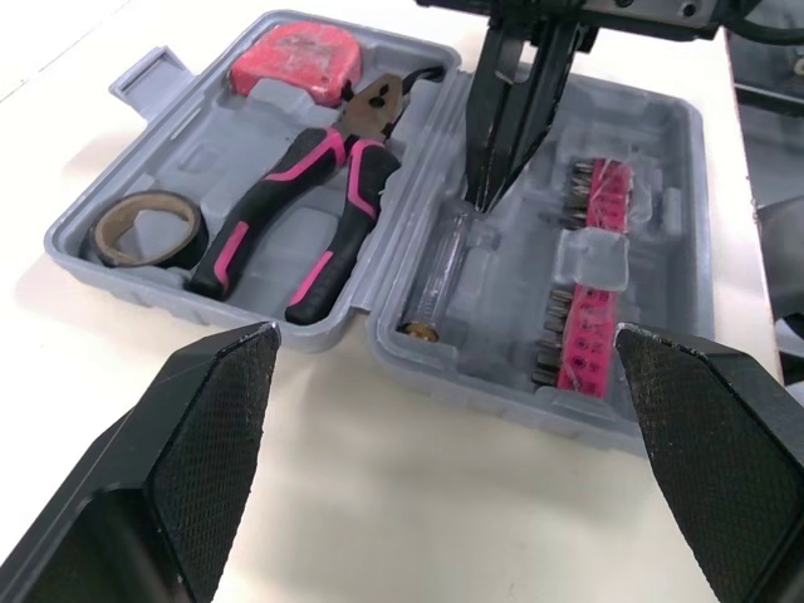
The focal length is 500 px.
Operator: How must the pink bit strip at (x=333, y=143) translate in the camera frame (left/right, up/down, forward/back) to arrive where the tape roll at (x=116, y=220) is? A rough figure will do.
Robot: Left: 8cm, down: 4cm, back: 3cm
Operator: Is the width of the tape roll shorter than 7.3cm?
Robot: Yes
